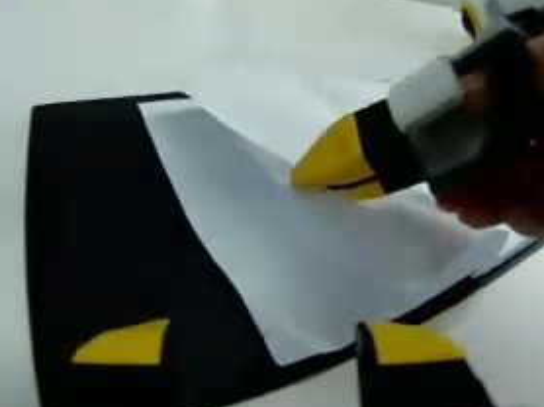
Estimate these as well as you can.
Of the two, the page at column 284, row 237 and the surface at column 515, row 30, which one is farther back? the page at column 284, row 237
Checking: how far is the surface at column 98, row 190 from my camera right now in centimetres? roughly 28.0 cm
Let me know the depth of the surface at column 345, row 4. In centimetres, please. roughly 95.9 cm
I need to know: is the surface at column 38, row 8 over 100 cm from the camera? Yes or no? no
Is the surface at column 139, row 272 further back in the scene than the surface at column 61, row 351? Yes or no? yes
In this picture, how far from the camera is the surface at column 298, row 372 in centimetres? roughly 20.2 cm
